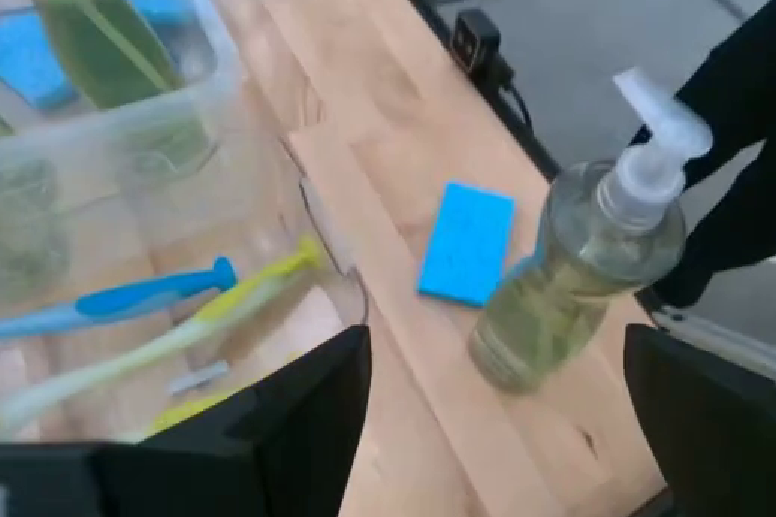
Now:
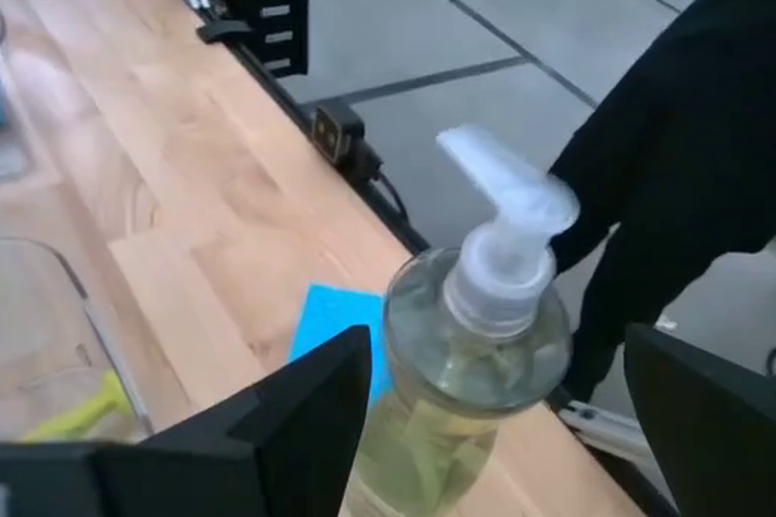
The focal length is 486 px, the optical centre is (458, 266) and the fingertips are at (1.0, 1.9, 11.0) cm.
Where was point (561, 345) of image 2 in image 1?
[676, 246]
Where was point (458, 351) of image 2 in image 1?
[598, 237]
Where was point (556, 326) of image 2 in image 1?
[676, 230]
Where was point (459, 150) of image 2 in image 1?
[628, 90]
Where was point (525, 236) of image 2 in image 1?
[669, 158]
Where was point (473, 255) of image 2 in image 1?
[625, 168]
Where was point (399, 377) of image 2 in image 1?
[547, 252]
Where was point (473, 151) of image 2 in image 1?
[637, 91]
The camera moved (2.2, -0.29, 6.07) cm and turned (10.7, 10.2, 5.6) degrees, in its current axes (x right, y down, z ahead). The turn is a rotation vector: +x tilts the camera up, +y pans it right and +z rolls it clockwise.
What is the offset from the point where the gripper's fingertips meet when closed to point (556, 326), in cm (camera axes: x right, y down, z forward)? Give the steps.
Same point in image 1: (676, 230)
Lens distortion: small
Without the rotation = (676, 230) rotated by (-10.7, -10.2, -5.6) degrees = (579, 305)
Parallax in x = 579 - 556 = 23 px
Pixels from centre = 579 - 458 = 121 px
Depth = (focal length * move right - pixels from centre * move ahead) / parallax = (486 * 2.2 - 121 * 6.07) / 23 = (1069.2 - 734.47) / 23 = 334.73 / 23 = 14.6 cm
Right of the camera = (x - centre x) * depth / focal length = (556 - 458) * 14.6 / 486 = 2.9 cm
Down from the camera = (y - centre y) * depth / focal length = (326 - 266) * 14.6 / 486 = 1.8 cm
Offset = (right, down, depth) - fingertips = (2.9, 1.8, 14.6) - (1.0, 1.9, 11.0) = (1.9, -0.1, 3.6) cm
Between the fingers? no
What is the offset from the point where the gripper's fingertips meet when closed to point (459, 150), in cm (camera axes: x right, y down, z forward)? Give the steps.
Same point in image 1: (628, 90)
Lens distortion: small
Without the rotation = (628, 90) rotated by (-10.7, -10.2, -5.6) degrees = (518, 182)
Parallax in x = 518 - 459 = 59 px
Pixels from centre = 518 - 458 = 60 px
Depth = (focal length * move right - pixels from centre * move ahead) / parallax = (486 * 2.2 - 60 * 6.07) / 59 = (1069.2 - 364.2) / 59 = 705 / 59 = 11.9 cm
Right of the camera = (x - centre x) * depth / focal length = (459 - 458) * 11.9 / 486 = 0.0 cm
Down from the camera = (y - centre y) * depth / focal length = (150 - 266) * 11.9 / 486 = -2.8 cm
Offset = (right, down, depth) - fingertips = (0.0, -2.8, 11.9) - (1.0, 1.9, 11.0) = (-1.0, -4.7, 0.9) cm
Between the fingers? no
